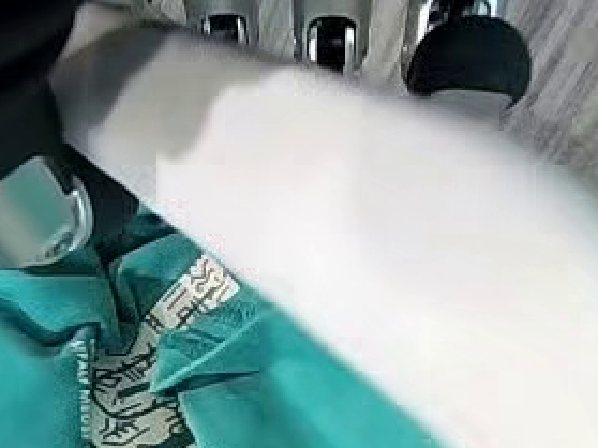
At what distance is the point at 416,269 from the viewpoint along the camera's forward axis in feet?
0.210

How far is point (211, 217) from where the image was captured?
3.11 inches

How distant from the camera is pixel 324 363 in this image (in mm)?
143

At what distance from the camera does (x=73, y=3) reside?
64mm

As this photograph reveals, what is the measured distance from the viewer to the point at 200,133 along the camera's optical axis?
79 millimetres

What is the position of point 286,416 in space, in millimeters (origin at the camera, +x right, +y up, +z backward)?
(-3, -40, -141)

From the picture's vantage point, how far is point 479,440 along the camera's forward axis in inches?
2.43

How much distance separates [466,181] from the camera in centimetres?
6.5

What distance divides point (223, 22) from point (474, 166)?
7.1 centimetres

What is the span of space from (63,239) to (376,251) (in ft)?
0.163

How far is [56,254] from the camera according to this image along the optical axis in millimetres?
97

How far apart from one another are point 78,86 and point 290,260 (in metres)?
0.039

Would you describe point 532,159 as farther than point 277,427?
No

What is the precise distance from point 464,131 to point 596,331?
0.022m

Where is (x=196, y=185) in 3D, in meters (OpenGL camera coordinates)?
(-0.012, 0.005, -0.080)

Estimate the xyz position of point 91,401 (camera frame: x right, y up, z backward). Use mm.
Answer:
(-48, -41, -154)

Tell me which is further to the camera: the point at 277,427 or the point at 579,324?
the point at 277,427

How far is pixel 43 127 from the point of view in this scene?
0.260 ft

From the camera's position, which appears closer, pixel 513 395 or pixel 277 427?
pixel 513 395

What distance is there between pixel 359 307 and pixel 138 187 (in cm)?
3.5
